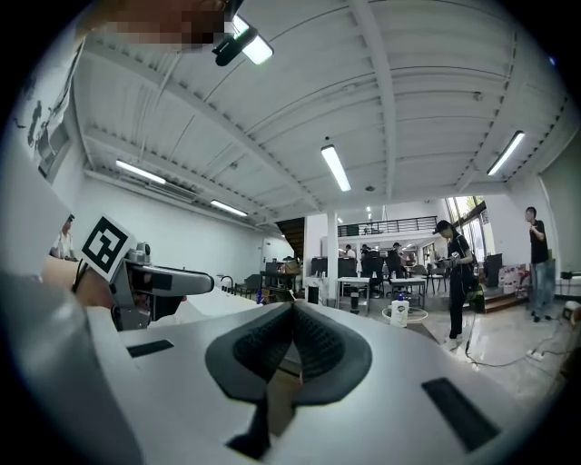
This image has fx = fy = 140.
From the lens, the spot at pixel <314, 173> is about 283 cm away.
Of the pair the spot at pixel <297, 143> and the spot at pixel <272, 228>, the one farther out is the spot at pixel <272, 228>.
From the viewpoint of this photo, the spot at pixel <399, 154> is 196 cm away.
Checking the spot at pixel <369, 291> against the spot at pixel <243, 270>, the one with less depth is the spot at pixel <369, 291>.
